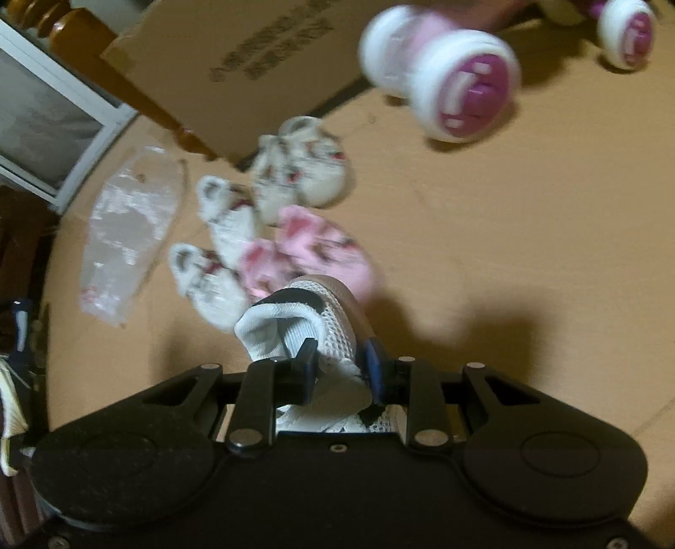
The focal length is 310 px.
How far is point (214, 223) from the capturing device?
0.385m

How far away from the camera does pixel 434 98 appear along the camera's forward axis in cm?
24.5

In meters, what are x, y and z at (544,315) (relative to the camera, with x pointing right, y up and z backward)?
(0.187, -0.038, -0.240)

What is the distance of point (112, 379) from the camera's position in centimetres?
50.0

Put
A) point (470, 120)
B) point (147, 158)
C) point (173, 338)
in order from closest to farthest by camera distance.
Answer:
point (470, 120)
point (173, 338)
point (147, 158)

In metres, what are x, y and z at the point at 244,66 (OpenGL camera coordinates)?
(-0.122, 0.267, -0.329)

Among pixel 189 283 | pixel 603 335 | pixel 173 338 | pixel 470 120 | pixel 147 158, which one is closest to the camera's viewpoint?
pixel 603 335

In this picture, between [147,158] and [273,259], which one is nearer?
[273,259]

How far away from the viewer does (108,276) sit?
0.494 metres

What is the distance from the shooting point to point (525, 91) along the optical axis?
0.314m

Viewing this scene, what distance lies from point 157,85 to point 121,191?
0.282 m

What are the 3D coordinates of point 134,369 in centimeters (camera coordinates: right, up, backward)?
(-37.6, -17.7, -46.8)

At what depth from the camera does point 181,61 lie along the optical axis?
0.285 m

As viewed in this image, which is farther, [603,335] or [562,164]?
[562,164]

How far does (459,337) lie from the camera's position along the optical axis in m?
0.270

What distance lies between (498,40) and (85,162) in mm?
1771

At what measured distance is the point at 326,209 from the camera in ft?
1.256

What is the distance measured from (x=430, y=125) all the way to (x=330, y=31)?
20.5 cm

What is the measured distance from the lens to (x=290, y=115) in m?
0.420

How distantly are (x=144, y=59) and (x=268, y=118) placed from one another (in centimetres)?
20.6

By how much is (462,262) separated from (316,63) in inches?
12.71

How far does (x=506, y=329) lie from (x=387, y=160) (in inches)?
9.51

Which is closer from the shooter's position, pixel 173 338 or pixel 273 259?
pixel 273 259
